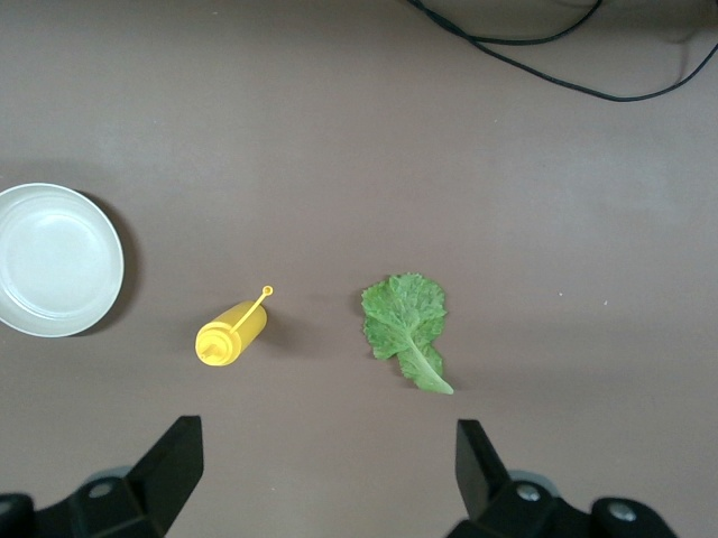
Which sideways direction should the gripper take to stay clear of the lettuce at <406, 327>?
left
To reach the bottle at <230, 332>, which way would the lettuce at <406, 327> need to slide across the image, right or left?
left
